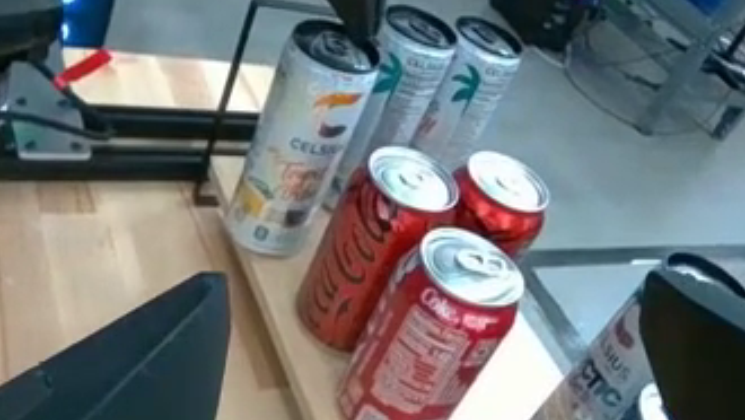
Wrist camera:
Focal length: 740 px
the silver canned beverage @ (592, 400) distance along gripper axis (centimeters) = 24.0
the silver canned beverage @ (592, 400) L/R = right
Gripper-view vertical move to the silver canned beverage @ (592, 400) = down
